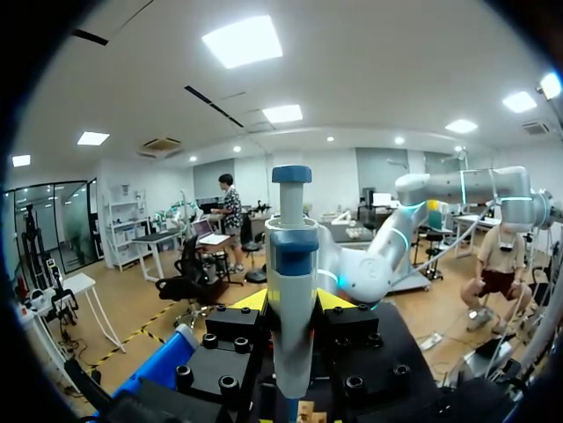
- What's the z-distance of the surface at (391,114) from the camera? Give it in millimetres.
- approx. 2615 mm
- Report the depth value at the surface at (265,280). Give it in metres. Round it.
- approx. 1.92 m
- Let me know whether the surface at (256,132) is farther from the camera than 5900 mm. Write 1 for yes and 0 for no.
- 0
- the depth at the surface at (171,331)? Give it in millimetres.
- approx. 1370 mm
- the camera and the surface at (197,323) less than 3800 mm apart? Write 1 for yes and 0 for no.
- 1
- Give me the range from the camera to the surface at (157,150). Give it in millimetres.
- approx. 3314 mm
